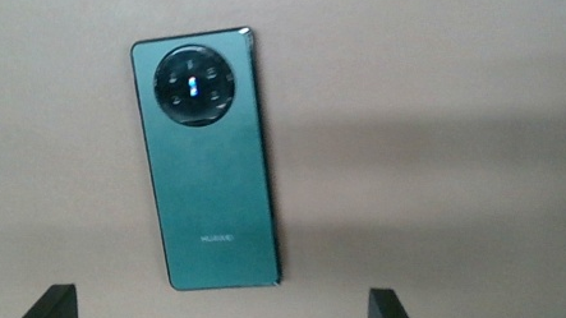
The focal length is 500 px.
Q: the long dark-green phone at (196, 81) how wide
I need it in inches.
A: 2.8in
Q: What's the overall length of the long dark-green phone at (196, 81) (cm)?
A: 15.6cm
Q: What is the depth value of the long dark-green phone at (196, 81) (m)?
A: 0.290m
